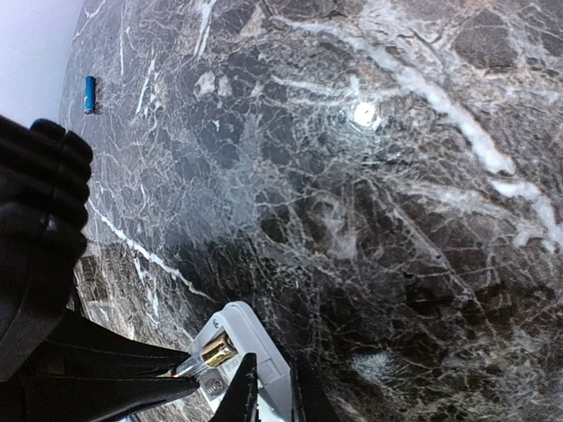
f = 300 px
the point at (324, 311) distance from the point at (468, 127) (millimeters):
69
the point at (320, 169) / the point at (422, 315) distance (millimeters):
52
which farther the point at (205, 317) vs the point at (160, 389):
point at (205, 317)
the point at (324, 311) z-depth (millimeters):
93
the point at (468, 127) camera range (millimeters):
60
larger camera distance the point at (320, 169) or the point at (160, 124):
point at (160, 124)
Euclidean distance the point at (160, 124) to the point at (160, 389) (millimeters):
133
the point at (422, 315) camera depth (millimeters):
71
